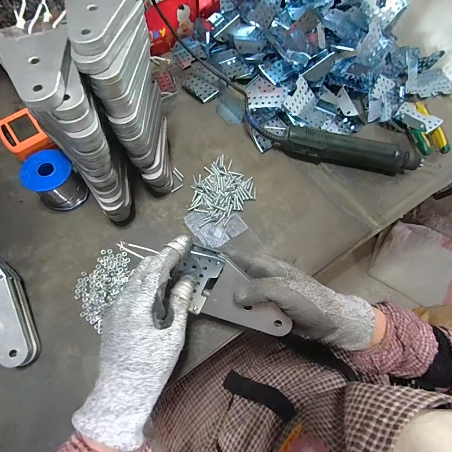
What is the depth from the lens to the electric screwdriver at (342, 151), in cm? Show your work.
Opposite edges: (284, 140), (420, 165)
Real span parallel to the image plane ≈ 22.4 cm
Span in pixels = sqrt((420 - 284)^2 + (165 - 140)^2) = 138 px
Focal length ≈ 270 px
Distance from the camera = focal length * real span / span in pixels = 270 * 22.4 / 138 = 43.8 cm
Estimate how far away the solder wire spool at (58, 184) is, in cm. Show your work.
Opposite edges: (33, 154), (71, 210)
Real span parallel to the image plane ≈ 9.6 cm
Span in pixels = sqrt((71 - 33)^2 + (210 - 154)^2) = 68 px
Distance from the camera = focal length * real span / span in pixels = 270 * 9.6 / 68 = 38.1 cm
